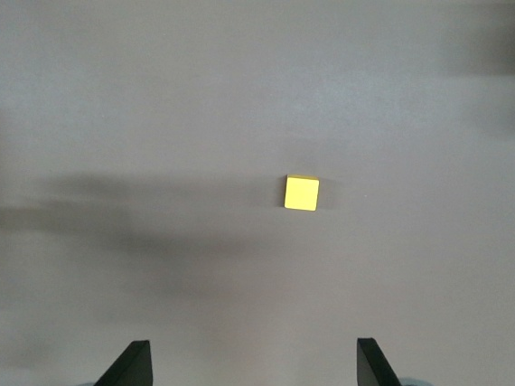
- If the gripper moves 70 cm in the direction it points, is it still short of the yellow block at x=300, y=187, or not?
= no
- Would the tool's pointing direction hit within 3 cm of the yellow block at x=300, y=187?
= no
